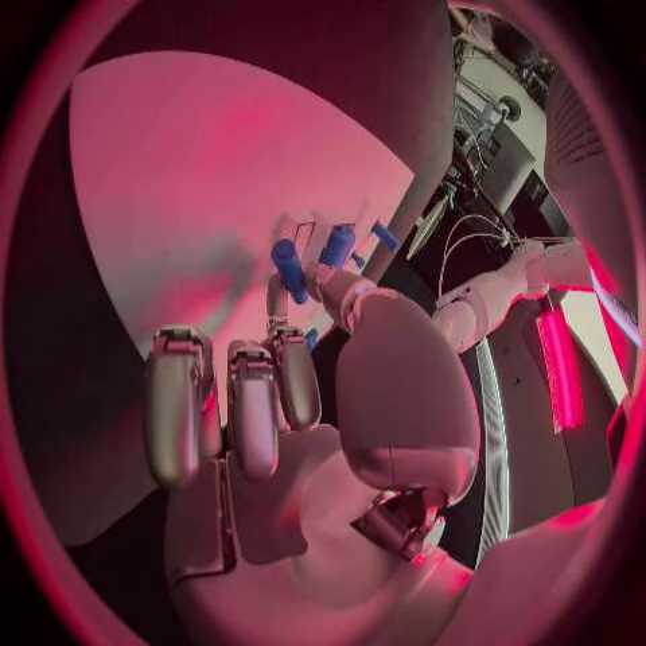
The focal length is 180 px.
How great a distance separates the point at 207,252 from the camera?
0.087m

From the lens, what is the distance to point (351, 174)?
13.9 centimetres

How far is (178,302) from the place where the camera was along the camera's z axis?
88 millimetres

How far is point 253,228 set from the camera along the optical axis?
4.06 inches

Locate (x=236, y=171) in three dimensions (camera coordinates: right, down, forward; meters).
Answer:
(-0.040, -0.059, 0.072)

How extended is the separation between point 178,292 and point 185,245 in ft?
0.081

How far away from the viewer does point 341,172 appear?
128mm

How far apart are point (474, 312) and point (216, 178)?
0.430m

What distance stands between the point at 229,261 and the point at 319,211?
0.081 meters

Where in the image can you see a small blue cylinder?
(290,268)

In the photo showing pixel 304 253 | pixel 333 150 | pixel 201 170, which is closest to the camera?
pixel 201 170

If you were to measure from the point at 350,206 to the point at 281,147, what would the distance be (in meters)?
0.108

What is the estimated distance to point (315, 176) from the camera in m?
0.113

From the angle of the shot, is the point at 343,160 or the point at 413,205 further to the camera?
the point at 413,205

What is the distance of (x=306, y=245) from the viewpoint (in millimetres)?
138

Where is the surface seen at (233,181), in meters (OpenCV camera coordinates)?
(-0.042, -0.056, 0.074)

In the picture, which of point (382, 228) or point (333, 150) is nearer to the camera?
point (333, 150)

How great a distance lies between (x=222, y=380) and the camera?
0.180 m
